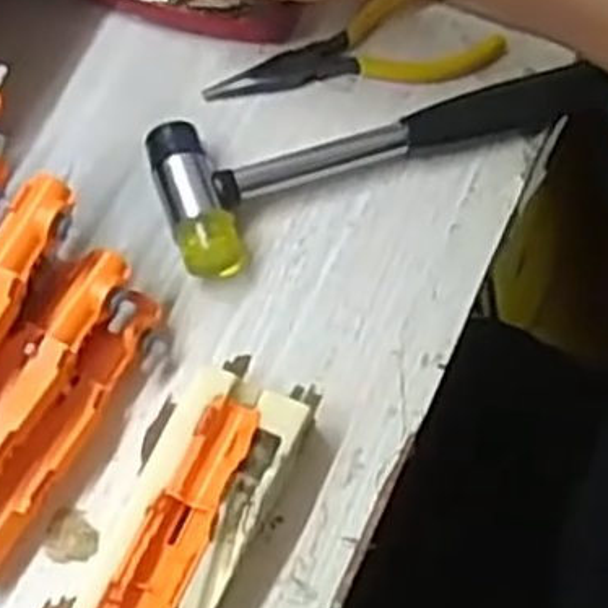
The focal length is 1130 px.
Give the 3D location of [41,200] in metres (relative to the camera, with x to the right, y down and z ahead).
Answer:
(-0.094, -0.037, 0.409)

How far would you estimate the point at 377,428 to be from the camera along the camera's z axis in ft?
1.416

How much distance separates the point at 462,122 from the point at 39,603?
0.832ft

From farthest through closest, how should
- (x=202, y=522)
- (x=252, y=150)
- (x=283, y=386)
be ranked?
(x=252, y=150) → (x=283, y=386) → (x=202, y=522)

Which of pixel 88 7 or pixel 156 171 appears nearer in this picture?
pixel 156 171

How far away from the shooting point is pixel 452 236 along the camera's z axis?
46.7cm

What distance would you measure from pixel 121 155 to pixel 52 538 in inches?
6.34

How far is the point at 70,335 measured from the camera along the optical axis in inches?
16.16

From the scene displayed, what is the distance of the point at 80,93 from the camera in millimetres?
492

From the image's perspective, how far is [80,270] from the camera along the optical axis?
420 millimetres

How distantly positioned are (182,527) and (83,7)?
24.2 cm

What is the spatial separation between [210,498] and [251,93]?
18.3cm

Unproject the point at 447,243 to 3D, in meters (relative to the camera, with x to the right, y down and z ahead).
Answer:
(0.059, -0.025, 0.466)

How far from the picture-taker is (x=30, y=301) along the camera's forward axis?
1.351 feet

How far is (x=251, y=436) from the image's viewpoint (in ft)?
1.343

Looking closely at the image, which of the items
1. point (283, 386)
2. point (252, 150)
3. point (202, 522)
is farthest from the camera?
point (252, 150)

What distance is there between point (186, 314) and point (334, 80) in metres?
0.124

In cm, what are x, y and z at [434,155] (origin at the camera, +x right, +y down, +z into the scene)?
(5.5, -6.2, 47.5)

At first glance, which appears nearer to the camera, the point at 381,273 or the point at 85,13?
the point at 381,273

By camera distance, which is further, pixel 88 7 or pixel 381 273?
pixel 88 7

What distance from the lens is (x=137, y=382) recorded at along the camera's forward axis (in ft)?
1.419

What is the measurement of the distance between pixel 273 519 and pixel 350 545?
0.030m

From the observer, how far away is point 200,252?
0.440 m
